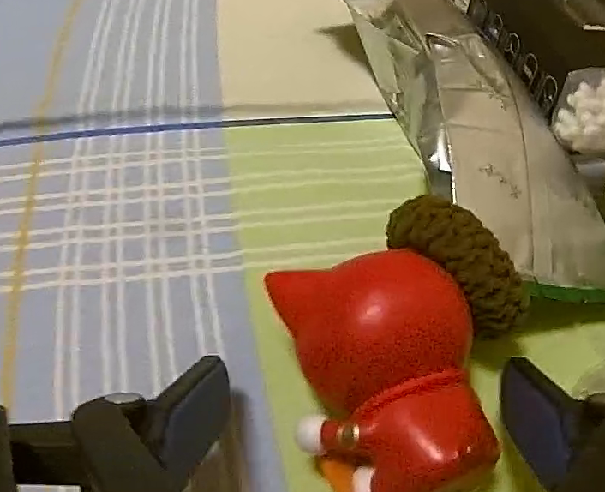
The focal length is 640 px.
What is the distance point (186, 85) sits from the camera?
0.271m

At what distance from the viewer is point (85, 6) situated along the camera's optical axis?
30.9 cm

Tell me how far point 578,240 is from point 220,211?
124 mm

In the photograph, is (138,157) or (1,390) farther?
(138,157)

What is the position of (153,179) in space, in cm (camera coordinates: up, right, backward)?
(2.4, -5.6, -23.3)

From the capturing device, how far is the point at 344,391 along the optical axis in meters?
0.154

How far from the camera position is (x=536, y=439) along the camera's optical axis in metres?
0.114

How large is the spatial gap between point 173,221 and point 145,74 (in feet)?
0.294

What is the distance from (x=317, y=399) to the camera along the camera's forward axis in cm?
18.0

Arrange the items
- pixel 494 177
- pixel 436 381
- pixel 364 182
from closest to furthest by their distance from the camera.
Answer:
pixel 436 381 < pixel 494 177 < pixel 364 182

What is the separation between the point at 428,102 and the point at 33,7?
0.225 meters

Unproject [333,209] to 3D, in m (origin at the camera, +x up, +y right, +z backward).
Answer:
(0.013, 0.011, -0.229)

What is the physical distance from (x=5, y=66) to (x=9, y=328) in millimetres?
148

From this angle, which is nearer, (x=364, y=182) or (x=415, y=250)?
(x=415, y=250)

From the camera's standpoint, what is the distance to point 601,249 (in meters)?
0.204

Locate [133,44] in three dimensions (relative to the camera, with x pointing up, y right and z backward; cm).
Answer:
(9.5, -8.3, -28.9)

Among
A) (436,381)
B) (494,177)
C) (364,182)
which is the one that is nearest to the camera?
(436,381)

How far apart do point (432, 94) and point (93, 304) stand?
131 millimetres

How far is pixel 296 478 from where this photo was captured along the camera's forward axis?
16.3 centimetres

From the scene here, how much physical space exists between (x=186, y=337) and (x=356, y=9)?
15.7 cm

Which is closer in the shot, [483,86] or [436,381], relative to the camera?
[436,381]

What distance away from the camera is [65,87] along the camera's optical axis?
0.868 feet

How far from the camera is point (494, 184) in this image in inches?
7.49
